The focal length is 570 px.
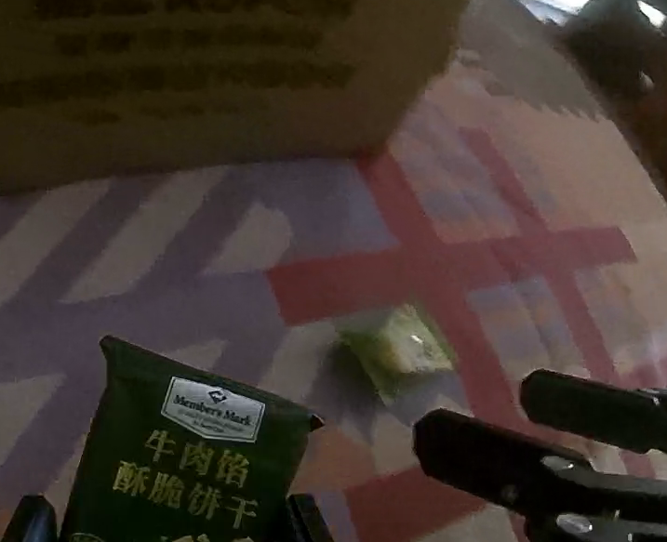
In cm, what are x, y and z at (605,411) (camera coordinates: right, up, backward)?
(9.3, -4.1, -17.2)

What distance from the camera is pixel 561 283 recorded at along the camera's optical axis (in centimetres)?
29.4

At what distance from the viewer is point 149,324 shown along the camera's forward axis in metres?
0.189

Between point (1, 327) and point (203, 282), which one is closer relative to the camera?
point (1, 327)

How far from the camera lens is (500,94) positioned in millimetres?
381

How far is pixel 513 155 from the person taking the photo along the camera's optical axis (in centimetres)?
34.1

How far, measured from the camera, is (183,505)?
104 millimetres

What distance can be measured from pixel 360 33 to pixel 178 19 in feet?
0.229

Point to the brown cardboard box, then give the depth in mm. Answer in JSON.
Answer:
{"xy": [136, 13], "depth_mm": 152}

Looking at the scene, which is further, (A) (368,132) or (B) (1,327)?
(A) (368,132)

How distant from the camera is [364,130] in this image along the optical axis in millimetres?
259

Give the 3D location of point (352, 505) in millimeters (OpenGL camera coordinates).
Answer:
(9, -78, -184)

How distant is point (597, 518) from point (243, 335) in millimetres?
140

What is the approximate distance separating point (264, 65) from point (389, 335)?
4.22 inches

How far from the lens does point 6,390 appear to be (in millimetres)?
157

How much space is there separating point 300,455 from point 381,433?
93 millimetres

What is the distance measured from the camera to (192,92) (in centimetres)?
19.3

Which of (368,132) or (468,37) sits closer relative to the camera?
(368,132)
